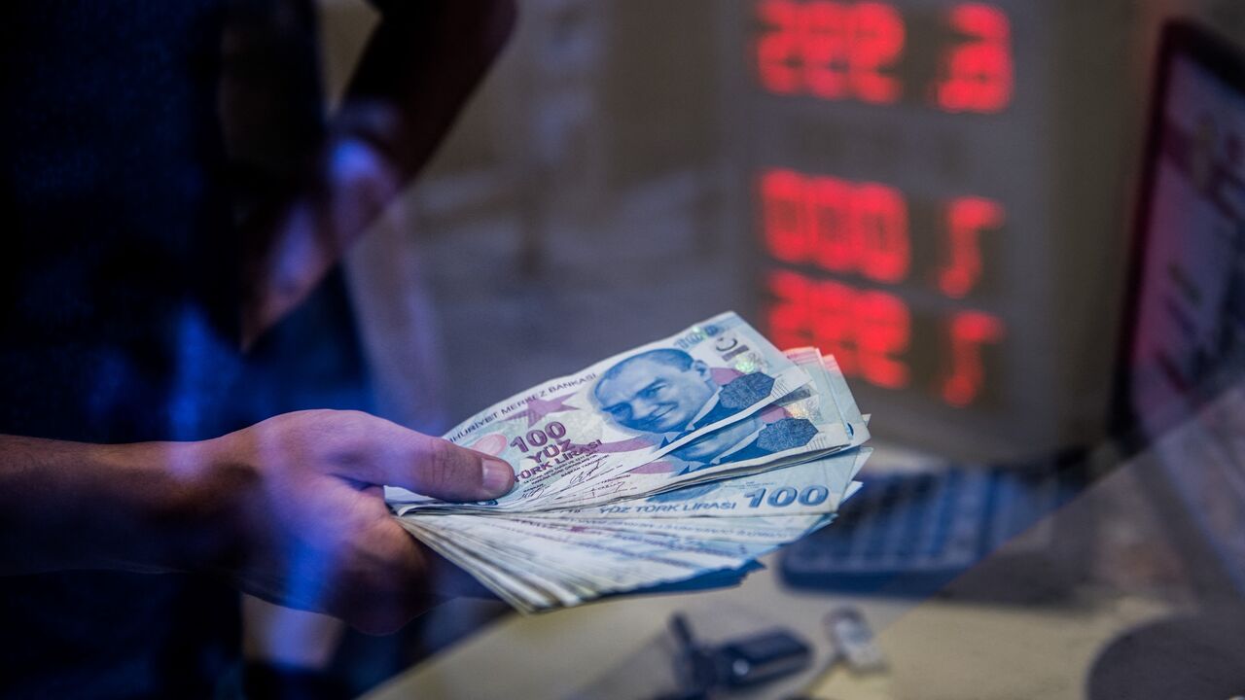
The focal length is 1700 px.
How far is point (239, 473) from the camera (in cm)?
49.8
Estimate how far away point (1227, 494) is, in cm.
59.0
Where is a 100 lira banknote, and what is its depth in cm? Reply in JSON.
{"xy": [622, 410], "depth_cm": 54.3}
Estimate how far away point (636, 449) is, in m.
0.53
